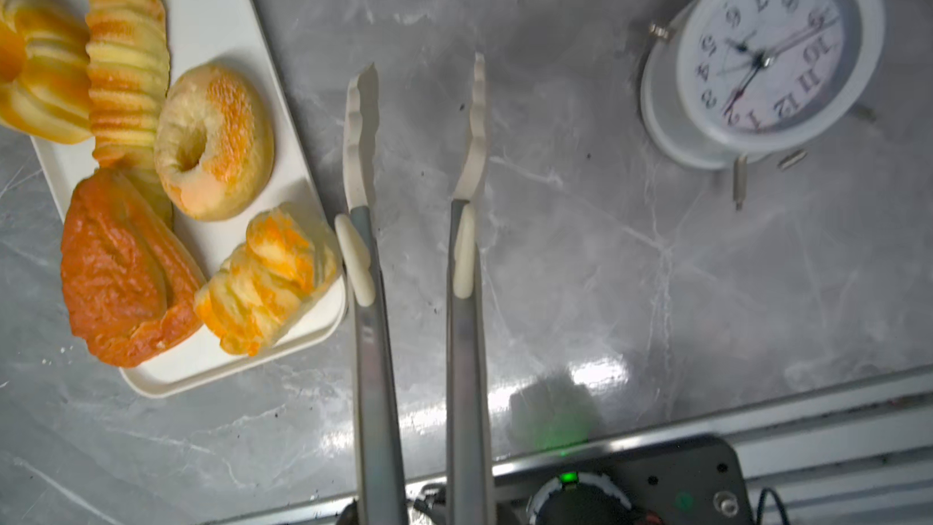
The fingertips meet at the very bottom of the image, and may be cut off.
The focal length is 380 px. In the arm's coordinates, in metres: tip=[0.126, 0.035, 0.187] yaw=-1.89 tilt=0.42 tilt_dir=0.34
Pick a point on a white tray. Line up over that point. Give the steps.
White tray: at (207, 1)
Going straight down, the gripper lands at: (421, 523)
Error right in the image ≈ -0.205 m
Error up in the image ≈ 0.226 m
Image right, in the arm's axes = (cos(yaw), sin(yaw)) = (cos(-1.89), sin(-1.89)) = (-0.314, -0.949)
Image up, in the arm's axes = (-sin(yaw), cos(yaw)) = (0.949, -0.314)
Move = error right · image right + error up · image up = -0.205 · (-0.314, -0.949) + 0.226 · (0.949, -0.314) = (0.279, 0.124) m
New position = tip + move = (0.126, 0.035) + (0.279, 0.124) = (0.405, 0.159) m
Length of the move = √(0.279² + 0.124²) = 0.305 m
Lined up already (within 0.02 m)? 0.305 ≥ 0.02, so no
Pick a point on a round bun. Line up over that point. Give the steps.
Round bun: at (215, 137)
Going straight down, the gripper lands at: (421, 523)
Error right in the image ≈ -0.174 m
Error up in the image ≈ 0.128 m
Image right, in the arm's axes = (cos(yaw), sin(yaw)) = (cos(-1.89), sin(-1.89)) = (-0.314, -0.949)
Image up, in the arm's axes = (-sin(yaw), cos(yaw)) = (0.949, -0.314)
Move = error right · image right + error up · image up = -0.174 · (-0.314, -0.949) + 0.128 · (0.949, -0.314) = (0.176, 0.125) m
New position = tip + move = (0.126, 0.035) + (0.176, 0.125) = (0.302, 0.160) m
Length of the move = √(0.176² + 0.125²) = 0.216 m
Lined up already (within 0.02 m)? 0.216 ≥ 0.02, so no
